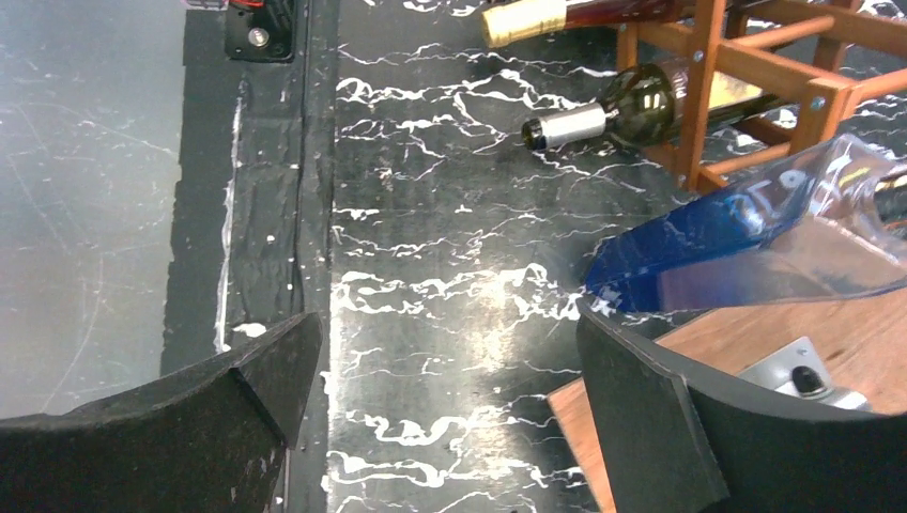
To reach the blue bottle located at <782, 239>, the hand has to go right.
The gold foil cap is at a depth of 36 cm.
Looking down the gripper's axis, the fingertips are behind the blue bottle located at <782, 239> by 7 cm.
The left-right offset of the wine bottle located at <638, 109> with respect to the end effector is 17 cm to the right.
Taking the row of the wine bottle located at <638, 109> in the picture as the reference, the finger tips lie below it.
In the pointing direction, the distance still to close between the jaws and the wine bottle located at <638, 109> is 28 cm.
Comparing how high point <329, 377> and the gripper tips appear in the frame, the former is lower.
